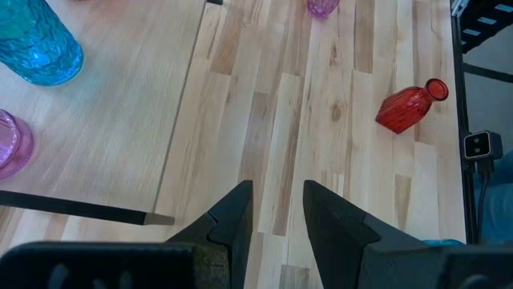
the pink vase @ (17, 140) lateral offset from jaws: 22.2cm to the left
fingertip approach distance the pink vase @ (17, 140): 11.6cm
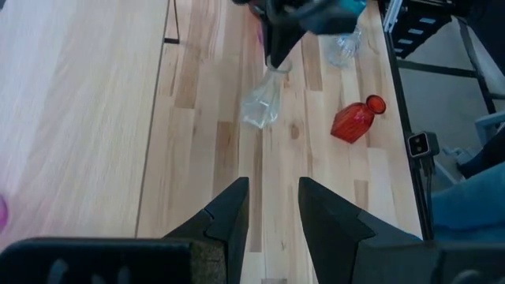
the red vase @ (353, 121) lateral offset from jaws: 17.3cm to the right
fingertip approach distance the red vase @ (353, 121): 36.7cm
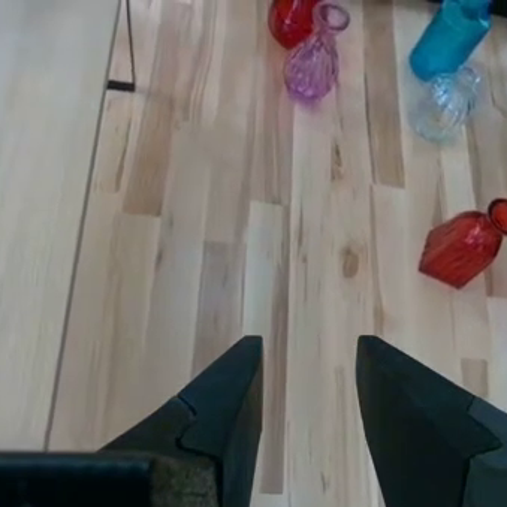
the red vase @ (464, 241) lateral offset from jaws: 17.5cm to the right
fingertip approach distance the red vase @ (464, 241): 35.7cm
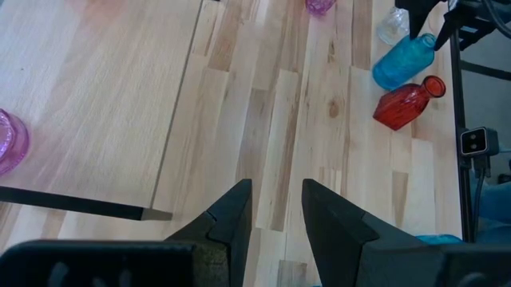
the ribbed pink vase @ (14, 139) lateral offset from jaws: 22.3cm to the left
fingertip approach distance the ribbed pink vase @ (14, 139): 11.6cm
